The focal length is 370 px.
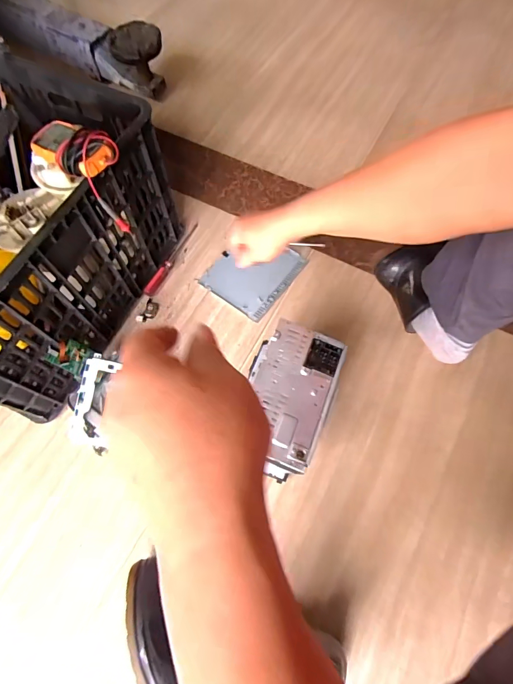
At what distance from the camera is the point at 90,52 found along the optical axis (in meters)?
0.911

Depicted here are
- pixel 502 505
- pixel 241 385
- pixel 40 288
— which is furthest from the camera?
pixel 502 505

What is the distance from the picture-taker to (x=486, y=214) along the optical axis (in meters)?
0.312

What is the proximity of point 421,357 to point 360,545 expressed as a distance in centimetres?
33.6

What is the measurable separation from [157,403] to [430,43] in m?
1.386

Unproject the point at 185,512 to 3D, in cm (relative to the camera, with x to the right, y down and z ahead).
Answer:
(-2.6, 6.2, 13.5)

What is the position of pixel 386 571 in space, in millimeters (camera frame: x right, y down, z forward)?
(203, 356, 580)

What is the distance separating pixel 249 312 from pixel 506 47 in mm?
1112

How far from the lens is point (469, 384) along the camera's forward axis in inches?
26.44

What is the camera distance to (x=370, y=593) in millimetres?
567

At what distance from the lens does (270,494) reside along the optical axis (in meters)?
0.609

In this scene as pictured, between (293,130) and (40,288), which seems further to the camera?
(293,130)

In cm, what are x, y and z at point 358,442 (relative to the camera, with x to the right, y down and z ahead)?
(17.6, 17.3, 64.5)

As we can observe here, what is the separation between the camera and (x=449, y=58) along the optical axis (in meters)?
1.065

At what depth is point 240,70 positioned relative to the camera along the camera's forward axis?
1.058 metres

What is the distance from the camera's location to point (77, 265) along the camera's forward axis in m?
0.571

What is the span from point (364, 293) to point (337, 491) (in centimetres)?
38.1

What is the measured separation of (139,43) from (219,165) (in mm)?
319

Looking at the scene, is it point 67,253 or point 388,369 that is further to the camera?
point 388,369

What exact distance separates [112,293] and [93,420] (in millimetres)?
229

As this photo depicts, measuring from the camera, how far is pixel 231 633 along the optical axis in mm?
117

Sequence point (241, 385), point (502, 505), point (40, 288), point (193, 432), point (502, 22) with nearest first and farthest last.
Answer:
1. point (193, 432)
2. point (241, 385)
3. point (40, 288)
4. point (502, 505)
5. point (502, 22)

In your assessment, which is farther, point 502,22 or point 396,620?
point 502,22
